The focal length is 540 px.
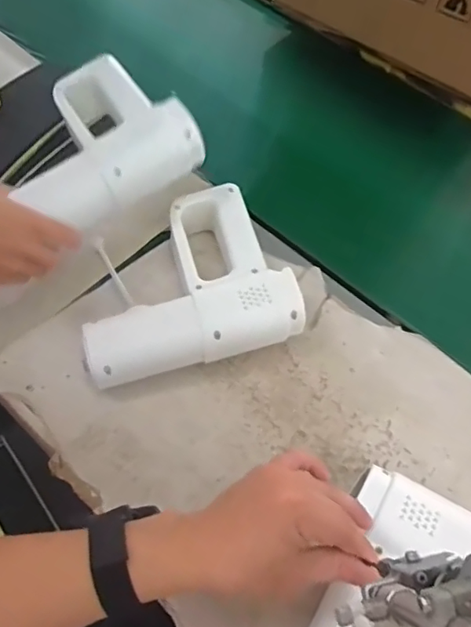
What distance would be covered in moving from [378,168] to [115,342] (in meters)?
0.632

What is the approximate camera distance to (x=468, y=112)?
82.8cm

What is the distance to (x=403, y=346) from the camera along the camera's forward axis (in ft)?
1.881

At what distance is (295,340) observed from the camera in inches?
22.24

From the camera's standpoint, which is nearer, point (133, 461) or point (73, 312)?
point (133, 461)

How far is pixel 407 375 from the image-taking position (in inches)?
21.95

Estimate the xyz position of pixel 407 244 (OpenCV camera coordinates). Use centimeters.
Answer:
(28.1, -11.4, 92.4)

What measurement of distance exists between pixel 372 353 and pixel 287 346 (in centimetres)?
8.7

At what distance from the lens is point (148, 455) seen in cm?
49.1

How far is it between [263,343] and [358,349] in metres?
0.106

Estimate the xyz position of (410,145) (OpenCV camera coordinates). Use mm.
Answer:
(279, -270, 906)

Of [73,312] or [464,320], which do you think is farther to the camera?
[464,320]

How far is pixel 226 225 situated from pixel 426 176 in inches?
18.71

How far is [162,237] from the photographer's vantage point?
0.620 m

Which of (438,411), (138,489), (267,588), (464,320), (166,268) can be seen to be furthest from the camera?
(464,320)

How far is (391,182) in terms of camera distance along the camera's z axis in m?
0.930

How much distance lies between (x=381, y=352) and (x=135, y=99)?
36.6 cm

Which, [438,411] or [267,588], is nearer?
[267,588]

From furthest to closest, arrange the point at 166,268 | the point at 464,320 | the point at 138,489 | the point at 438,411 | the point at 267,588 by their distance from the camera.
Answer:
the point at 464,320 > the point at 166,268 > the point at 438,411 > the point at 138,489 > the point at 267,588

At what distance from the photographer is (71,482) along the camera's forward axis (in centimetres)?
46.8

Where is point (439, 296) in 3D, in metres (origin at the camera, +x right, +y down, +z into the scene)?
(0.319, -0.026, 0.884)

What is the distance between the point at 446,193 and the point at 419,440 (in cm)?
50.2

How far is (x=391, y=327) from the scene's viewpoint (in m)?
0.586
